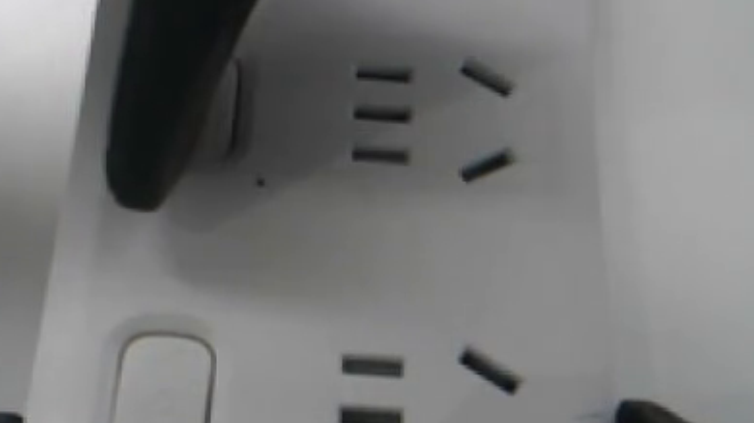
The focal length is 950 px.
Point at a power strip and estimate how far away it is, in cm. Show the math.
Pixel: (312, 248)
Edge pixels: (49, 284), (606, 284)
Apparent size = 606 - 49 = 557 px
Physical size: about 6.9 cm
Distance = focal length * physical size / apparent size = 950 * 6.9 / 557 = 11.8 cm
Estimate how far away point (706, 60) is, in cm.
16.9
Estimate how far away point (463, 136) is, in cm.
12.7
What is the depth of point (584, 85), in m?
0.132
